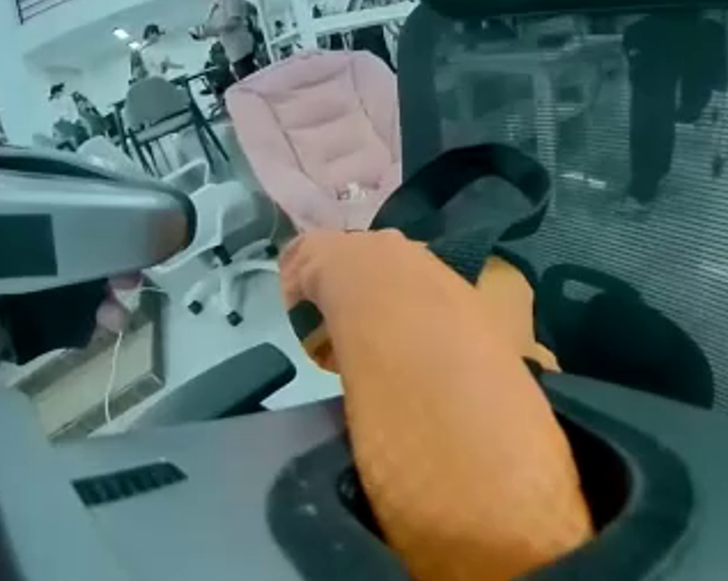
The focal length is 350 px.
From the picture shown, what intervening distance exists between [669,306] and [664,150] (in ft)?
0.455

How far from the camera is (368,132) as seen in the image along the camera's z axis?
1.317 m

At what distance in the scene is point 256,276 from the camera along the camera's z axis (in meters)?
1.849

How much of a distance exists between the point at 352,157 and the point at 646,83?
1.235 metres

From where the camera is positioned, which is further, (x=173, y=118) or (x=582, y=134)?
(x=173, y=118)

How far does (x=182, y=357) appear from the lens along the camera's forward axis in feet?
5.340

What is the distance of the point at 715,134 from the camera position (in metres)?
0.147

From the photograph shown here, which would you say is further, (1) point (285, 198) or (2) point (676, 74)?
(1) point (285, 198)

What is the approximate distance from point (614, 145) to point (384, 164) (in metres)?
1.185

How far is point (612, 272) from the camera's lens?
264 mm

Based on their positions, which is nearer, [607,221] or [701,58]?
[701,58]

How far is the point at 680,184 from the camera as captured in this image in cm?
18.7

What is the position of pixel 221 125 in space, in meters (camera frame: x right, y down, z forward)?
(-2.096, -2.139, 4.595)

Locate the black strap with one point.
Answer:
[462,207]

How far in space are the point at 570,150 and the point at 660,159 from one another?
0.085 meters

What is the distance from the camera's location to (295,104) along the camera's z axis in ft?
3.952

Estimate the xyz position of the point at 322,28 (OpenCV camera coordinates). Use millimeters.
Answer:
(-226, -966, 1128)

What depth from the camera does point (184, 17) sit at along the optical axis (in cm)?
545.7
